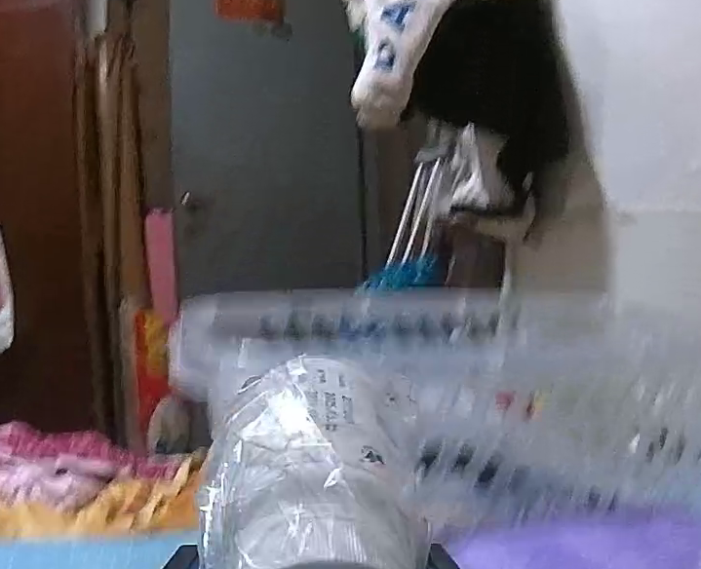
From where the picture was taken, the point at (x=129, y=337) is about 2.527 m away.
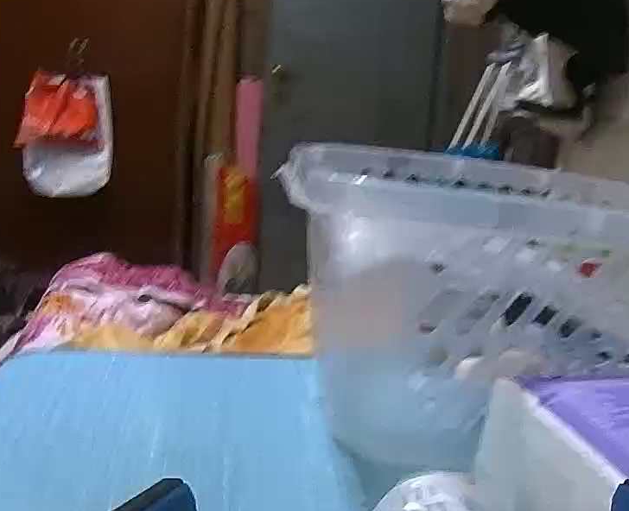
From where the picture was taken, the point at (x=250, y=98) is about 2.679 m away.
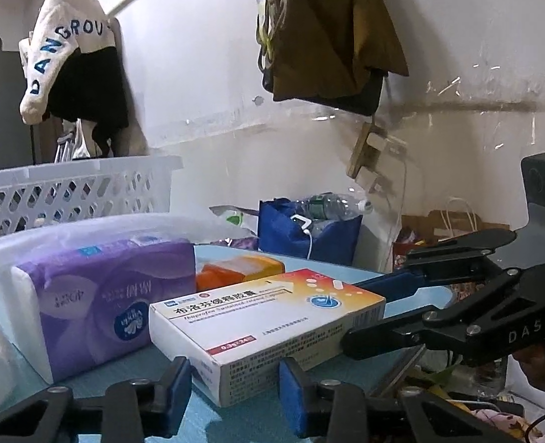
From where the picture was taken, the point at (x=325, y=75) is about 0.692 m away.
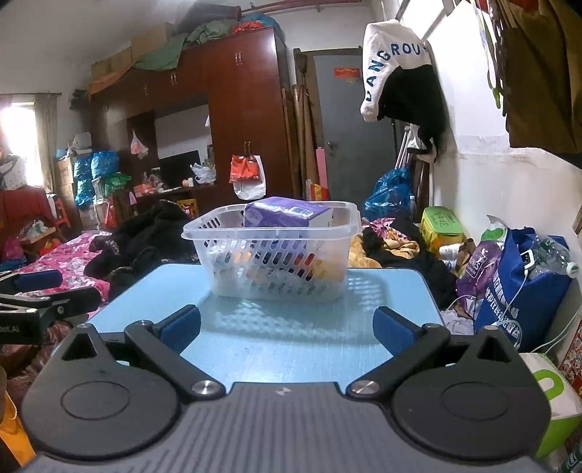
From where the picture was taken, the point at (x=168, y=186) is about 3.029 m away.
